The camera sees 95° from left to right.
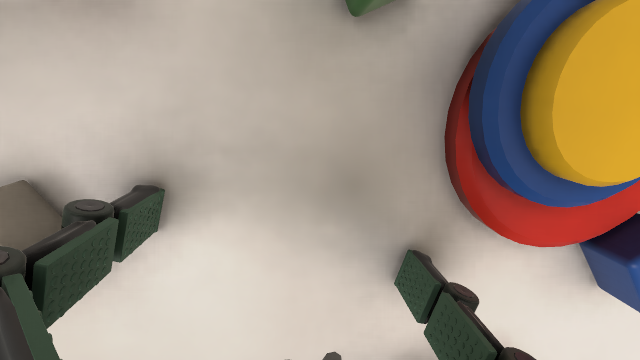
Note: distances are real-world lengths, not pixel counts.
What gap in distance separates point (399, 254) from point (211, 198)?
0.113 meters

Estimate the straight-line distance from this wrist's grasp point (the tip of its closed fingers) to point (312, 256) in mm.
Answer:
18

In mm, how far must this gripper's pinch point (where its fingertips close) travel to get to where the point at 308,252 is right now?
15

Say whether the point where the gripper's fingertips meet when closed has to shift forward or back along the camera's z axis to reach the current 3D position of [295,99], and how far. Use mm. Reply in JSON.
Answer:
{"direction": "back", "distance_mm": 19}

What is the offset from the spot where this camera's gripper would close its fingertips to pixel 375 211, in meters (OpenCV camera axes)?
(0.049, -0.016, 0.002)

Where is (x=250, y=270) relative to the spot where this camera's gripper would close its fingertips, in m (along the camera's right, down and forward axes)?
(-0.023, 0.019, 0.004)

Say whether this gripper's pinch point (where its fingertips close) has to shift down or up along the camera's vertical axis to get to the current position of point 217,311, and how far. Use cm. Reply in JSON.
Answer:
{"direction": "down", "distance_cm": 4.5}

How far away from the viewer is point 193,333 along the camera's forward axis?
7.07 inches

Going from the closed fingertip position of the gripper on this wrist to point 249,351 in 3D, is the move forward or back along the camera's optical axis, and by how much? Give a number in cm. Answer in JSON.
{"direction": "forward", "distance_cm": 1.9}

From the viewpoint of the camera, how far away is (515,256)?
19.0 cm

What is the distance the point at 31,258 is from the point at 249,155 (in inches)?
3.54

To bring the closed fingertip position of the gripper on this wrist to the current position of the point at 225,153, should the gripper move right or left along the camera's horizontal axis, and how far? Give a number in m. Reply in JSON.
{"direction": "left", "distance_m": 0.031}

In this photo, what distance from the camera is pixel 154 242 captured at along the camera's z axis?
16.1 cm

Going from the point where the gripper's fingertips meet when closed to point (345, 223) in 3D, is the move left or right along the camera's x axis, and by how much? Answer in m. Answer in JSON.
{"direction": "right", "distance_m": 0.032}

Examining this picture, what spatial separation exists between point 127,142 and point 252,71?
0.232 feet

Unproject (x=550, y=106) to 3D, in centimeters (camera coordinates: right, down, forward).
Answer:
(9.2, -2.9, 11.9)

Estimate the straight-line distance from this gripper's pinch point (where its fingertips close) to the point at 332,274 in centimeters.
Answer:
3.6

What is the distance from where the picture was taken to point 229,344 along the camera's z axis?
18.4cm

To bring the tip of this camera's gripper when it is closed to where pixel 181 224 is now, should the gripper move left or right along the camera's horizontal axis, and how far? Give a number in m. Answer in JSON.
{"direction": "left", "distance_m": 0.057}

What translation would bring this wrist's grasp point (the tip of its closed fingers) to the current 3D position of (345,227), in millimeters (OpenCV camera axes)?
(32, -6, 3)
